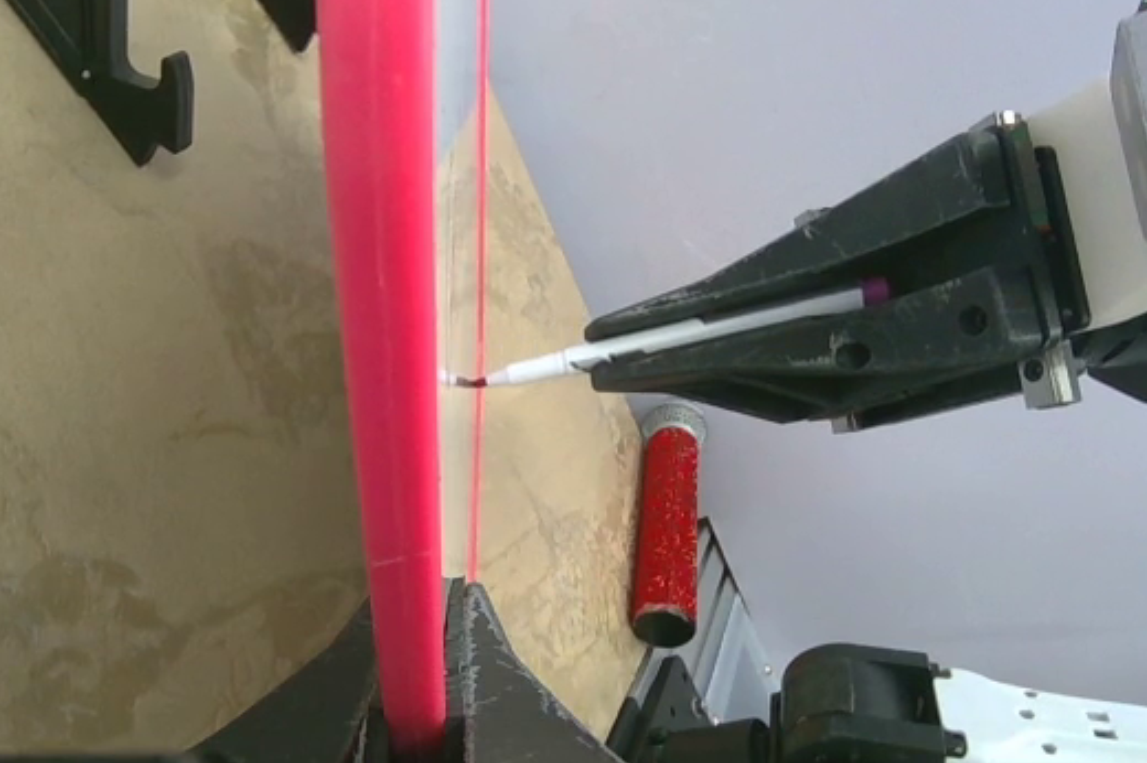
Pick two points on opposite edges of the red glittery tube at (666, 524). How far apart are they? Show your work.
Physical span ≈ 3.9 cm
Endpoints: (637, 523), (695, 526)
Span in pixels = √((695 - 637)² + (526 - 523)²) = 58 px
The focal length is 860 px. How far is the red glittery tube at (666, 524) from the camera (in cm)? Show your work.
Distance = focal length · physical span / span in pixels = 860 · 3.9 / 58 = 57.8 cm
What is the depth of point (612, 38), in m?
0.62
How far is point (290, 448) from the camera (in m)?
0.32
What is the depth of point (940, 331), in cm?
22.1
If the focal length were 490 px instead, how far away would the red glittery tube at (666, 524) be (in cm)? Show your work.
Distance = focal length · physical span / span in pixels = 490 · 3.9 / 58 = 32.9 cm
